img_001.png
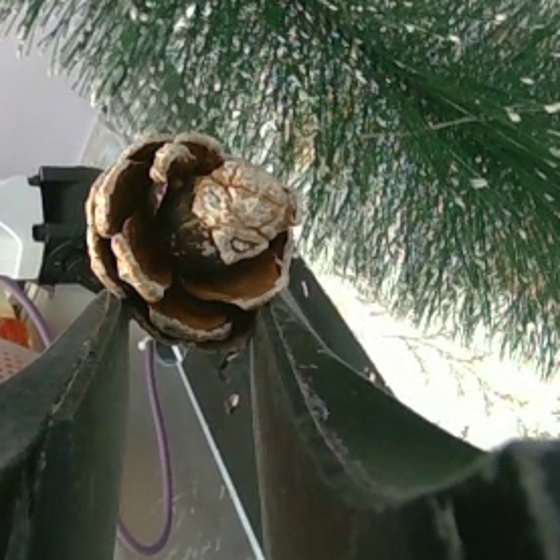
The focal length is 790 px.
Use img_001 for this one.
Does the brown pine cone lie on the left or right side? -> Left
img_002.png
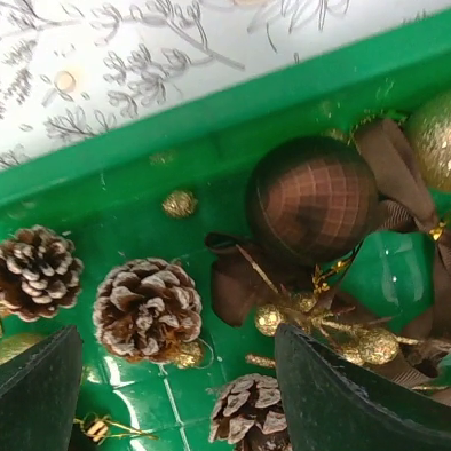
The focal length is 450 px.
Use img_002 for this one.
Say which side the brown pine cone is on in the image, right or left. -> Left
